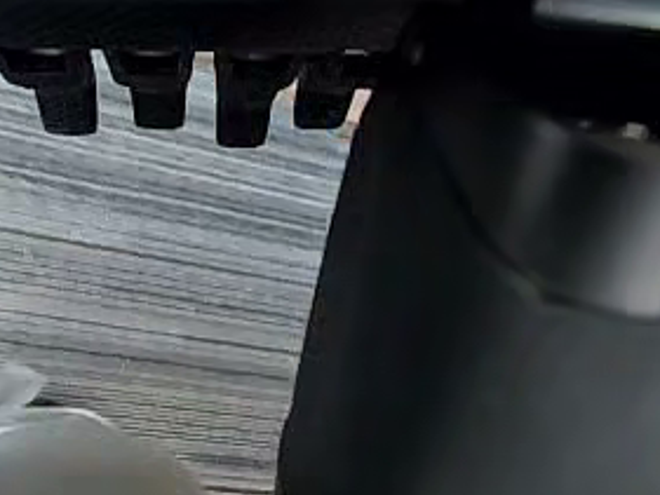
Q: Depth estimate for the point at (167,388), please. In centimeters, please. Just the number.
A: 58
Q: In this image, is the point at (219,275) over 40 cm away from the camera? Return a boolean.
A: True
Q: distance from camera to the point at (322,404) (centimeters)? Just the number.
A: 7
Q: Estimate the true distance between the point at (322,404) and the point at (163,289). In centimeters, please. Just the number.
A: 54
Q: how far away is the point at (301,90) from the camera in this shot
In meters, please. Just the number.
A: 0.13
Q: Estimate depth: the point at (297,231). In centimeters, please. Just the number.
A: 66
